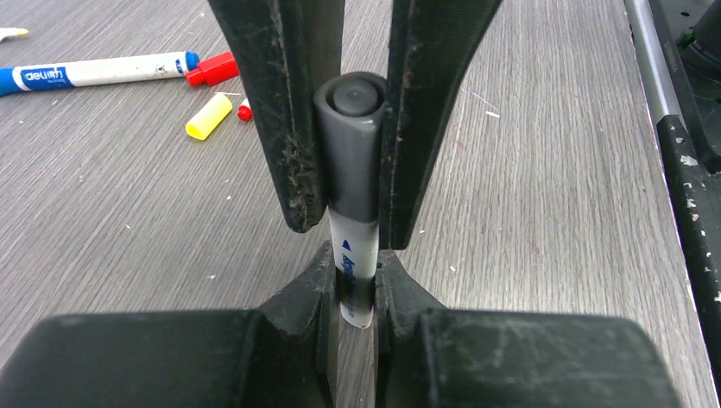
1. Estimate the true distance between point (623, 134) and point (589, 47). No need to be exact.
0.09 m
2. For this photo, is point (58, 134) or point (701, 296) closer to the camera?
Point (701, 296)
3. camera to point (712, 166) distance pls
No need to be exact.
0.20 m
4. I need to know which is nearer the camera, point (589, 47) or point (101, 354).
Point (101, 354)
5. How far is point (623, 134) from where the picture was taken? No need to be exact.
0.22 m
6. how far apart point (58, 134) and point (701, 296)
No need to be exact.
0.35 m
